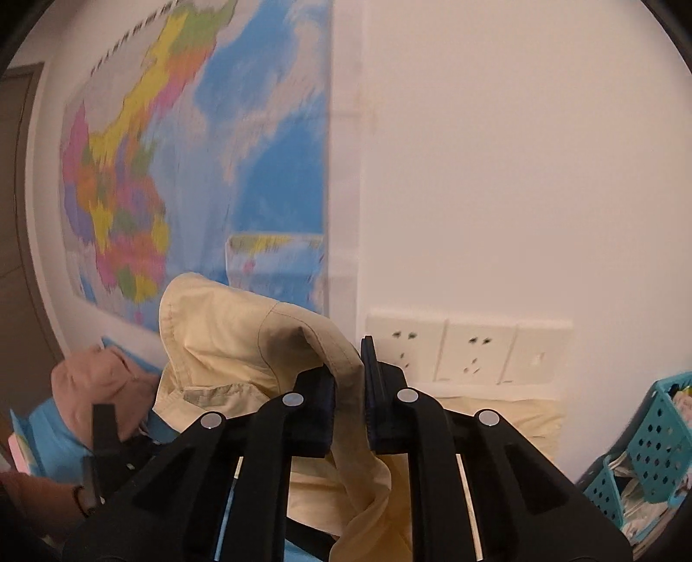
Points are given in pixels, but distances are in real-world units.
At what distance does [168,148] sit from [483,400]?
1.861 ft

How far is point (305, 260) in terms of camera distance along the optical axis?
293 mm

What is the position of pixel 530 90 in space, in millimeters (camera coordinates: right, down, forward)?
(185, -192, 164)

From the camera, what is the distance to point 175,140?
0.933 feet

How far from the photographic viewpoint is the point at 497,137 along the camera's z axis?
0.643 ft

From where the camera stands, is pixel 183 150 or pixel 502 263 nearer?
pixel 502 263

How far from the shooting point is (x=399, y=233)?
25.5cm

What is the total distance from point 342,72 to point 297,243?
0.198 m

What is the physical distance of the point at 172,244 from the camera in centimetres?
34.4

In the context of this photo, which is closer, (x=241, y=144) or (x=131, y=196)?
(x=241, y=144)

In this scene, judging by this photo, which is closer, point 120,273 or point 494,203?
point 494,203

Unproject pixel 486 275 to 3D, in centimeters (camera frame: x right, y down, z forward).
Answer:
(14.3, -0.6, 24.4)

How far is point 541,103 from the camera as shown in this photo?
0.543ft

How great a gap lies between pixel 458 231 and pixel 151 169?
44.2cm

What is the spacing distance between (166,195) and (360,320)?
0.334 metres

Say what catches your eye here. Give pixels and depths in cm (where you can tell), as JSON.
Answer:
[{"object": "pink garment", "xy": [95, 389]}, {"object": "teal basket", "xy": [662, 428]}, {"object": "wall map", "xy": [195, 151], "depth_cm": 28.3}]

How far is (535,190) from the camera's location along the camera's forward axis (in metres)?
0.201

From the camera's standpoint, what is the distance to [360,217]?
260 mm
